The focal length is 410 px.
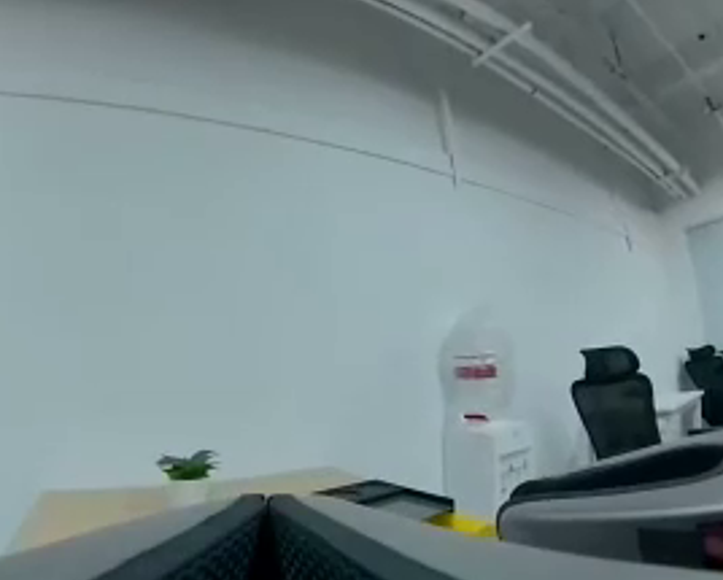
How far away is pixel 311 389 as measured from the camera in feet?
4.869

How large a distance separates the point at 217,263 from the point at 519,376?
1.728 meters

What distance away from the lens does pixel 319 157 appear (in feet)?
5.720

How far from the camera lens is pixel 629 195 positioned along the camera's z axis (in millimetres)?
4102

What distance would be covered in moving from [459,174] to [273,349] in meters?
1.508

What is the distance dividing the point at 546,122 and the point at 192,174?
2.956 metres

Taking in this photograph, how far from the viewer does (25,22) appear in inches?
42.52

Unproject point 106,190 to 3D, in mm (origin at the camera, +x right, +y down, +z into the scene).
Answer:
(-844, -350, 1174)

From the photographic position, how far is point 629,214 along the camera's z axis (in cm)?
394.3

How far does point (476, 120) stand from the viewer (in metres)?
2.563

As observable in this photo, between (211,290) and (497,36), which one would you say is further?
(497,36)

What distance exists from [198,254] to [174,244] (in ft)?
0.306

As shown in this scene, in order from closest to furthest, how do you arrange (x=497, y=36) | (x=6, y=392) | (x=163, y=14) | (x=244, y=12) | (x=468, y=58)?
(x=6, y=392)
(x=163, y=14)
(x=244, y=12)
(x=497, y=36)
(x=468, y=58)

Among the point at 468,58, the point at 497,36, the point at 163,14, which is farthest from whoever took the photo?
the point at 468,58

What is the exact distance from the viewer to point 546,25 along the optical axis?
2702 mm

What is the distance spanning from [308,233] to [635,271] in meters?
3.462

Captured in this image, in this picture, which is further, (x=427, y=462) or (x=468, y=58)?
(x=468, y=58)

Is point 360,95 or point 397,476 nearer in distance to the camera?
point 397,476

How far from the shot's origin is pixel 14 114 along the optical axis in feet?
3.335

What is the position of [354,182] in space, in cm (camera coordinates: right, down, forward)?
(-2.1, -48.6, 182.7)

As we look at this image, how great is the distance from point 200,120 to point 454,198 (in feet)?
4.499

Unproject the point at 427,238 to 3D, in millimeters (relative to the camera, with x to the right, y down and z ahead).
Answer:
(324, -248, 2022)

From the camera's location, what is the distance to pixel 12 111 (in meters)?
1.012
